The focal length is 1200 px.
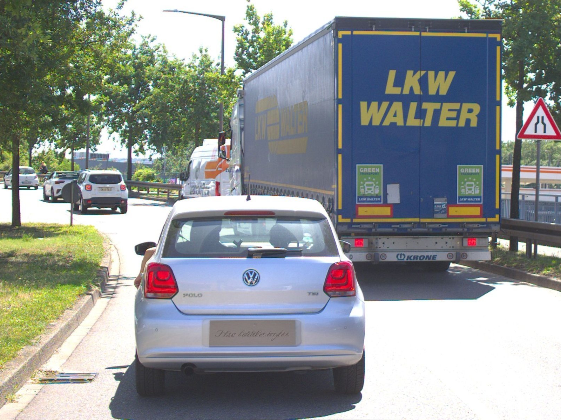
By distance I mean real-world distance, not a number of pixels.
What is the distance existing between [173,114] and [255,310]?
51.2 meters

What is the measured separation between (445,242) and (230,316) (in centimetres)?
1055

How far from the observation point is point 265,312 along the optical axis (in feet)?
27.1

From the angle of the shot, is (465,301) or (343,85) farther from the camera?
(343,85)

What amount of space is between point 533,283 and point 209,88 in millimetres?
40704

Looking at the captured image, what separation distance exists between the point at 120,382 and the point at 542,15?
14497 millimetres

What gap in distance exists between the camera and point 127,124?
7260 cm

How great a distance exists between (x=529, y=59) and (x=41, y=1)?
39.5 feet

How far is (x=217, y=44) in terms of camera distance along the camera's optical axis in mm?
60008

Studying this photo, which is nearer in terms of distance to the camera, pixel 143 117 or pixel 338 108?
pixel 338 108

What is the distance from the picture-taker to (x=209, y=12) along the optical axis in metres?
53.4

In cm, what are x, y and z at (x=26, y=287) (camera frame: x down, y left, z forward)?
(98, 325, 1537)

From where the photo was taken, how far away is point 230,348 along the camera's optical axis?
8090mm

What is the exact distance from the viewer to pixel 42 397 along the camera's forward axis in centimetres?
881

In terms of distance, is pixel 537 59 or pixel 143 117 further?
pixel 143 117

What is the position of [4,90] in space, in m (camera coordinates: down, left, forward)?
(-2.07, 4.78, 20.87)

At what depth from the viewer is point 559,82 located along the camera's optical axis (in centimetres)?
2192

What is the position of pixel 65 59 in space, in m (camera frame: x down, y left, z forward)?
(-2.64, 3.79, 21.22)

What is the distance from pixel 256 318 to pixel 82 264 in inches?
486

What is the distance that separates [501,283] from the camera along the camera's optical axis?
18.6 metres

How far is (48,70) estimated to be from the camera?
20.7m

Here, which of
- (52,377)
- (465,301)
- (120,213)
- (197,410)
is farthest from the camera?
(120,213)

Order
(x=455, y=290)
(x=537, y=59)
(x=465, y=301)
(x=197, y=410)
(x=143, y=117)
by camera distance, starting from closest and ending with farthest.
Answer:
(x=197, y=410), (x=465, y=301), (x=455, y=290), (x=537, y=59), (x=143, y=117)
